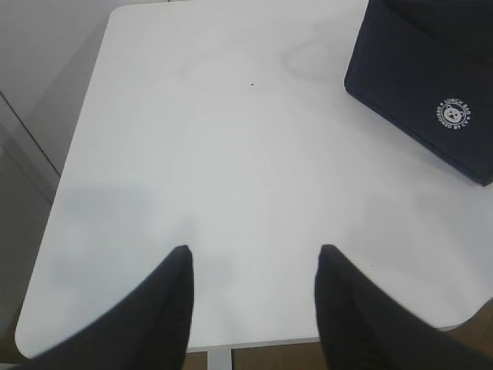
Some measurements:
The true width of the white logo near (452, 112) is 3.0 centimetres.
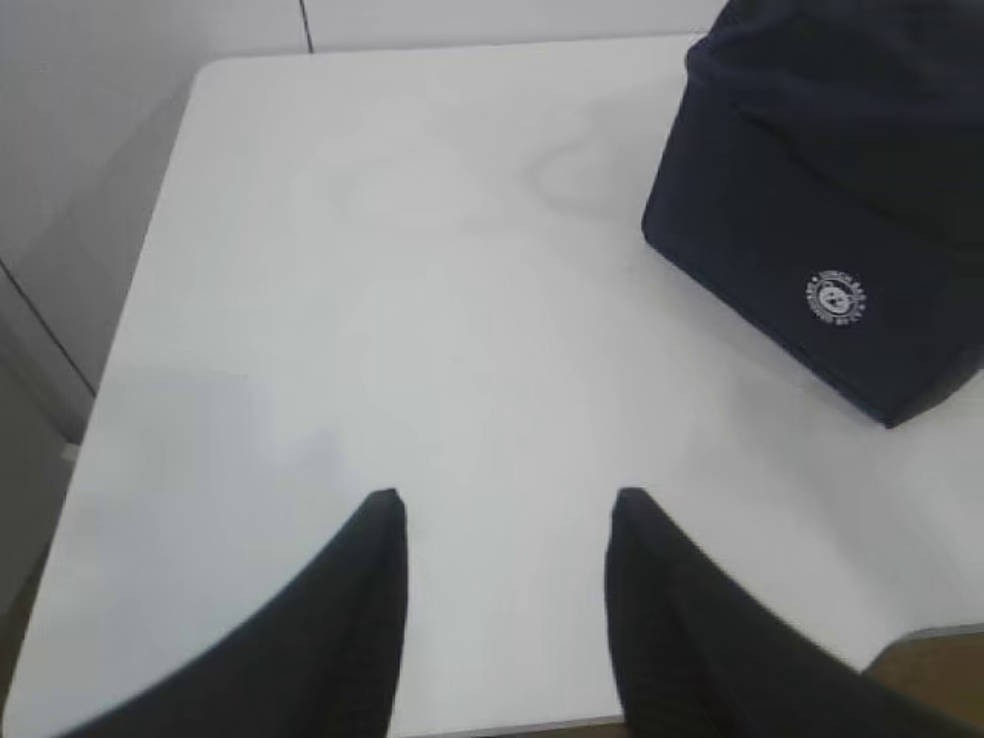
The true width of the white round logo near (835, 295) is 3.0 centimetres.
